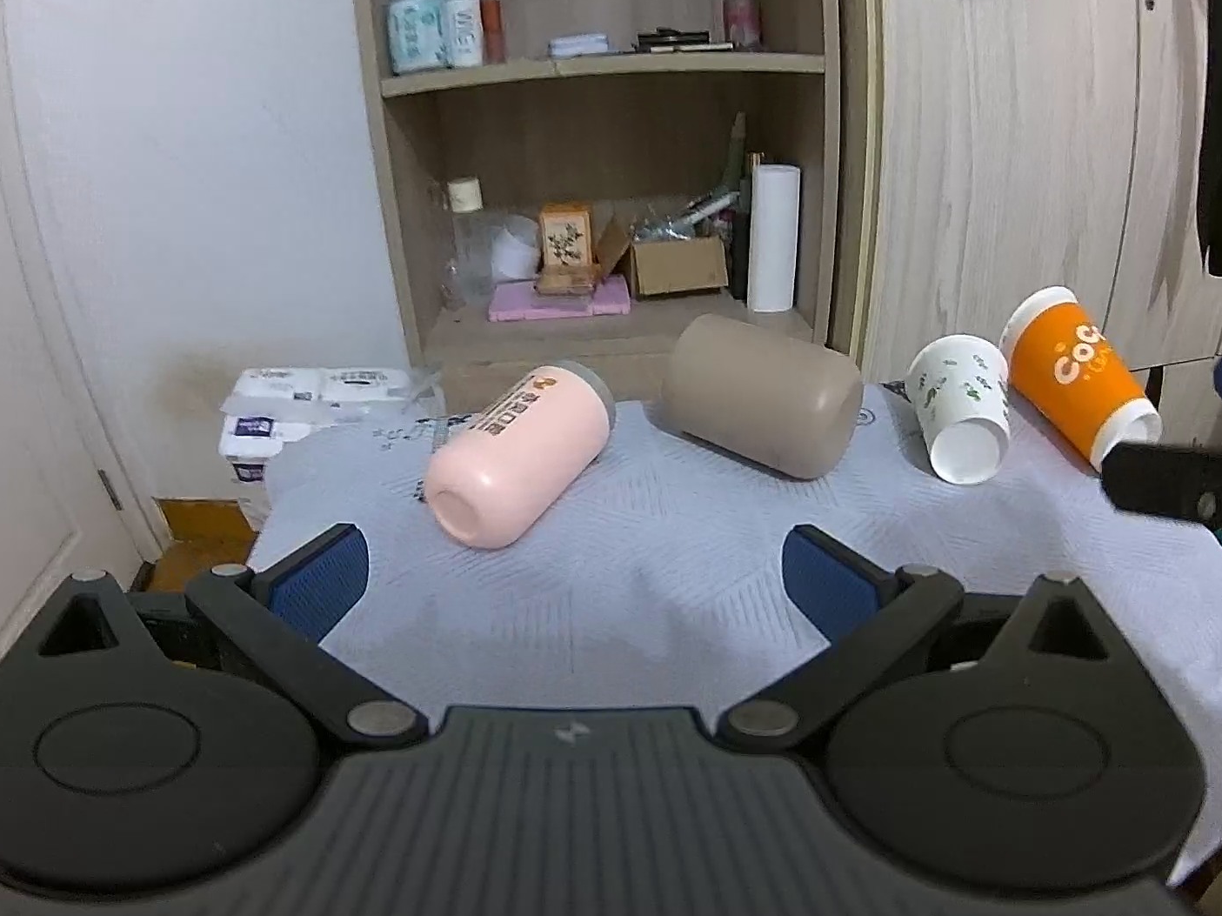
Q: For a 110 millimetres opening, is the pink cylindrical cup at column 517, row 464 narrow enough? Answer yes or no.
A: yes
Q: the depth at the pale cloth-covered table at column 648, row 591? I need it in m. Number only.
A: 0.298
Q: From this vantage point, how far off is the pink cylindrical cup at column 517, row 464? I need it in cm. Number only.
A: 31.6
